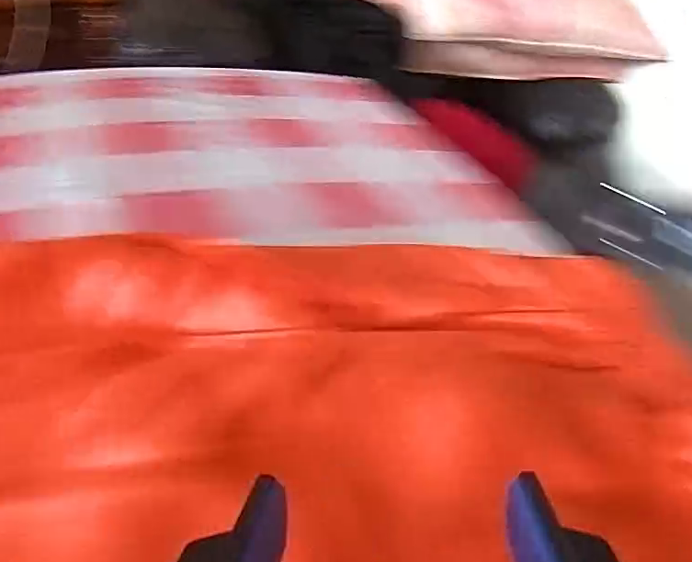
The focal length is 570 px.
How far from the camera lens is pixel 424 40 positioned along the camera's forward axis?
79.1cm

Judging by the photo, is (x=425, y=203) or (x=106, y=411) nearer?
(x=106, y=411)

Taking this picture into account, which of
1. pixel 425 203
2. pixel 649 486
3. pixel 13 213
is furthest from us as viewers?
pixel 425 203

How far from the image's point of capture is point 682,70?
2.849ft

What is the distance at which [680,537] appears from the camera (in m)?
0.154

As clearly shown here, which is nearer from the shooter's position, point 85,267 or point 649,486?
point 649,486

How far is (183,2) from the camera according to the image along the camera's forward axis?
73.4cm

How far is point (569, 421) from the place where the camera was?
0.190 metres

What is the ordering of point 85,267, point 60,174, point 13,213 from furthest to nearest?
point 60,174
point 13,213
point 85,267

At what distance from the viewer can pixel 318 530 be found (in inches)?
5.68

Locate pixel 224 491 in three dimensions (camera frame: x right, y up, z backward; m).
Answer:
(-0.035, -0.058, -0.148)

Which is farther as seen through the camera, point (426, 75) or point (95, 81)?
point (426, 75)

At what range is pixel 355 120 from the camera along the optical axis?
0.436m

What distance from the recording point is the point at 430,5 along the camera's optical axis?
0.741m

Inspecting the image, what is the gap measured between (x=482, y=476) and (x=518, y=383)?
0.045 meters

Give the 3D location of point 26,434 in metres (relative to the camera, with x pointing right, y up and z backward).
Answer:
(-0.097, -0.042, -0.146)

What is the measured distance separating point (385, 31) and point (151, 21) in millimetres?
319

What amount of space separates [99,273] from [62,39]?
0.969m

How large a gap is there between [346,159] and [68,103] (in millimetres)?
206

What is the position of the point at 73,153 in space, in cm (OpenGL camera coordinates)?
(-16.0, 7.8, -30.2)

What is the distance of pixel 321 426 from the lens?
169 millimetres

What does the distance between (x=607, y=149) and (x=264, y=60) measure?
63.6cm

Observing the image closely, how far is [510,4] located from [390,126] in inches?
18.72
